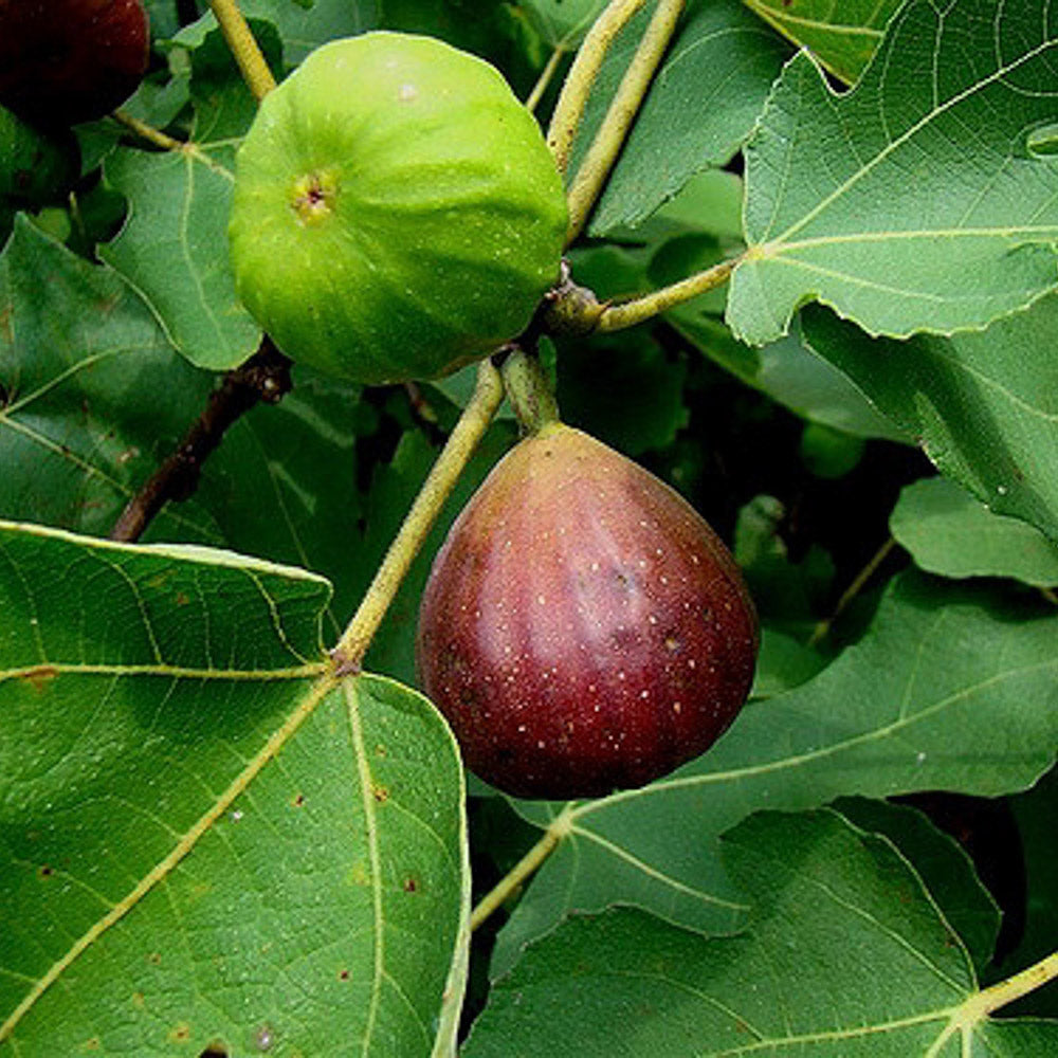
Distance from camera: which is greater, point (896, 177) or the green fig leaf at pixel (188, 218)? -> The green fig leaf at pixel (188, 218) sits farther back.
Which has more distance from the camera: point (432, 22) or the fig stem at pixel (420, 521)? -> That's point (432, 22).
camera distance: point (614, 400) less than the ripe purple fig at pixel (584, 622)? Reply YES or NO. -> NO.
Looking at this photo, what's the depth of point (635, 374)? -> Depth: 0.542m.
